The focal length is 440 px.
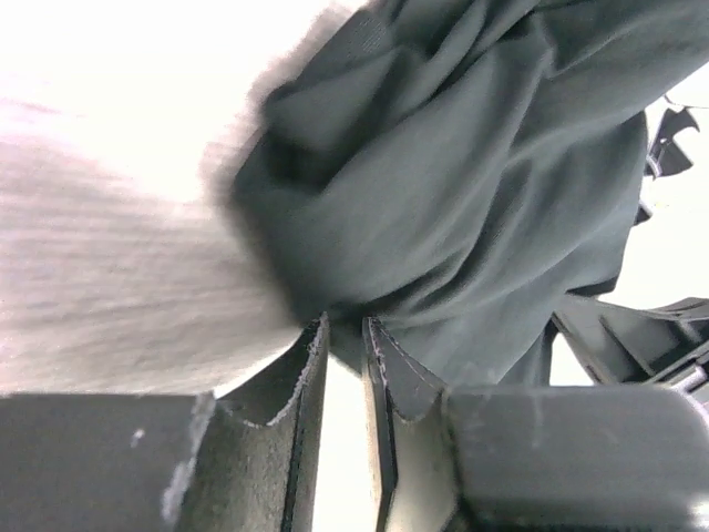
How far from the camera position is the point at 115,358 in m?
0.10

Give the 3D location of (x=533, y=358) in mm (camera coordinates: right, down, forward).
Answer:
(120, 61, 292)

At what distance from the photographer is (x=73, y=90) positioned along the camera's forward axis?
8.0 cm

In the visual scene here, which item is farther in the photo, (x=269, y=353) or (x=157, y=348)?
(x=269, y=353)

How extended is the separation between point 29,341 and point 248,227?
0.06 metres

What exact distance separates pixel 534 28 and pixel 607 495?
14.7 centimetres

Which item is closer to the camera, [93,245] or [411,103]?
[93,245]

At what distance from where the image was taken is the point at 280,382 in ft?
0.29

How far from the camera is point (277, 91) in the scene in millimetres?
109

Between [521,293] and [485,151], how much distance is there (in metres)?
0.12

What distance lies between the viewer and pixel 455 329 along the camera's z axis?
0.652 feet

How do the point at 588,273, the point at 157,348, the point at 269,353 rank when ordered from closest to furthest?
the point at 157,348 < the point at 269,353 < the point at 588,273

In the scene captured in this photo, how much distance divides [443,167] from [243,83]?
2.41 inches

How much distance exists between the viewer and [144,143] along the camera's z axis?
92 millimetres

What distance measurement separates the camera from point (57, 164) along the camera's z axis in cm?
8.2

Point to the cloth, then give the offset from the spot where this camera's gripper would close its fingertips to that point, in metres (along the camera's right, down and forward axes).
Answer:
(465,188), offset (0.038, -0.043, -0.012)

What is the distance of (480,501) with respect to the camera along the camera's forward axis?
0.120 feet

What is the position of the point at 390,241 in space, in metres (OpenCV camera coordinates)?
(0.011, -0.008, 0.132)
